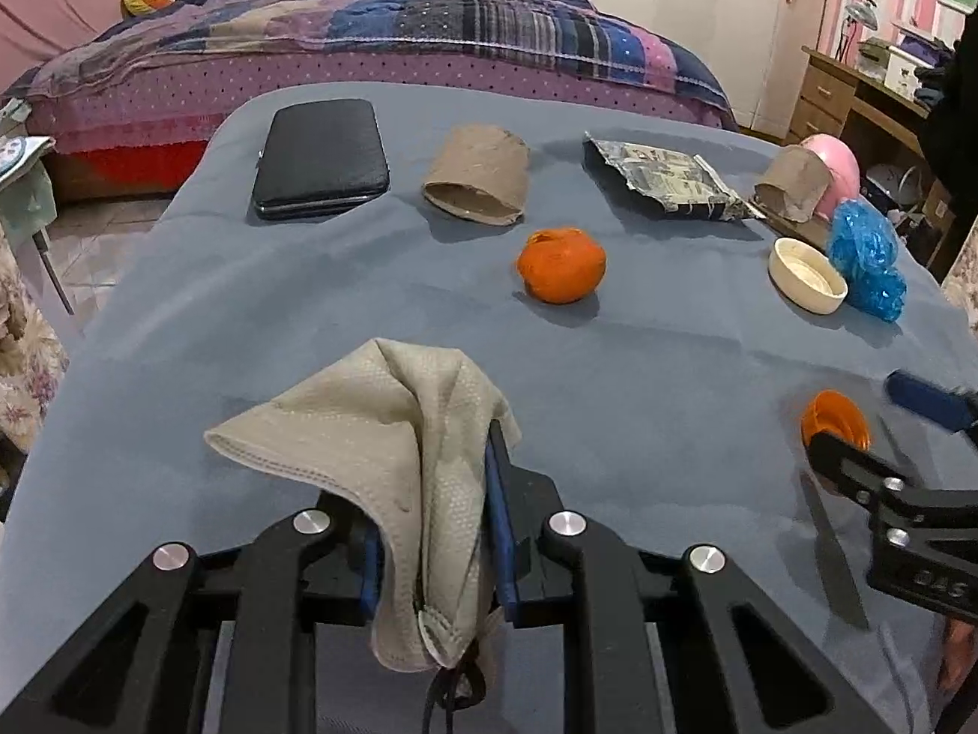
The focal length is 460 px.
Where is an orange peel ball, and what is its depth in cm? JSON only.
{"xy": [560, 263], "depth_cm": 19.8}
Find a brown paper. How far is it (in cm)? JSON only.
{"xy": [477, 178], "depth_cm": 23.5}
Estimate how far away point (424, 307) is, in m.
0.197
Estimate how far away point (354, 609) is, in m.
0.065
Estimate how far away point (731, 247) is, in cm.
25.7
